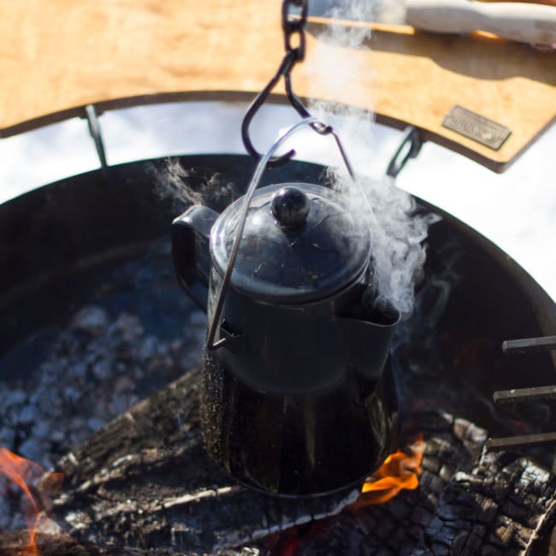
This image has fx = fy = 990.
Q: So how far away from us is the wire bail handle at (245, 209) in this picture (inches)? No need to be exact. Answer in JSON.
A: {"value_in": 27}
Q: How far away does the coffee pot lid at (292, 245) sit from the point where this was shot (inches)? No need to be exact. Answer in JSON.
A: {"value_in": 28}
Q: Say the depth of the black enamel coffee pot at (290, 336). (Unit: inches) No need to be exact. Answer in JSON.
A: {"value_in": 28}
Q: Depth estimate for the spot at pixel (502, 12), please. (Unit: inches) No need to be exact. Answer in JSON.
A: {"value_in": 40}
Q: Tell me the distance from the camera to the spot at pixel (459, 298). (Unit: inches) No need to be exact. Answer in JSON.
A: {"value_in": 41}
